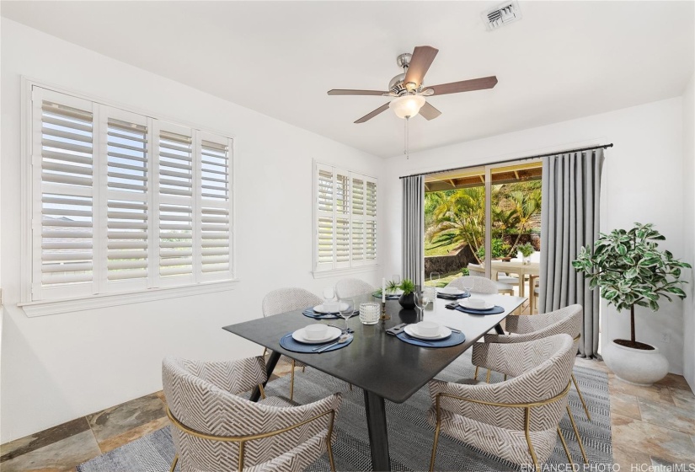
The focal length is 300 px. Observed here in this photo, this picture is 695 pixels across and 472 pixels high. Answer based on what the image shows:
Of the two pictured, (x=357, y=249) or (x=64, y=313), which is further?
(x=357, y=249)

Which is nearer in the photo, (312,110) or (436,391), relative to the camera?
(436,391)

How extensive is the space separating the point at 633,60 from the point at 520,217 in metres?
2.11

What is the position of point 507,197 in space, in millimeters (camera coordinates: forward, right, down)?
(4121, 2169, -520)

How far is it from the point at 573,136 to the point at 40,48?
4.73m

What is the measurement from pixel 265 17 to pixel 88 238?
1.91 meters

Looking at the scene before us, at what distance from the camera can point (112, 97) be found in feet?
7.48

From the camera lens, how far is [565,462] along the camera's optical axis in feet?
5.64

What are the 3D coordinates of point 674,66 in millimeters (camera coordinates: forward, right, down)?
(2342, 2517, -1307)

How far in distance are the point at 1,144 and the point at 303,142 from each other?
2517 mm

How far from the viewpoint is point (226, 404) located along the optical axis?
98 centimetres

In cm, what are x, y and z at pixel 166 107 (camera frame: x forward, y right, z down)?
(256, -153, -108)

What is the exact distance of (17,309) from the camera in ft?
6.28

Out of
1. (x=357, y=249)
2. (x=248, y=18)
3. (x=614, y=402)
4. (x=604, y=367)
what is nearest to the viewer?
(x=248, y=18)

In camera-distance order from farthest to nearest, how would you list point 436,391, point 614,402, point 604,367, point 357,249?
point 357,249, point 604,367, point 614,402, point 436,391

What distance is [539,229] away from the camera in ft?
12.6

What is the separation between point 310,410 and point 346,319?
25.2 inches

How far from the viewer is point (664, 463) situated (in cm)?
172

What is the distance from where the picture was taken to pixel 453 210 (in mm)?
4984

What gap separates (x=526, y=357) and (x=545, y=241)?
7.64 ft

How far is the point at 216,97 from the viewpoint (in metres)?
2.88

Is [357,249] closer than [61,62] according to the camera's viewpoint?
No

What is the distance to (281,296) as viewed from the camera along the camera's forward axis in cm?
249
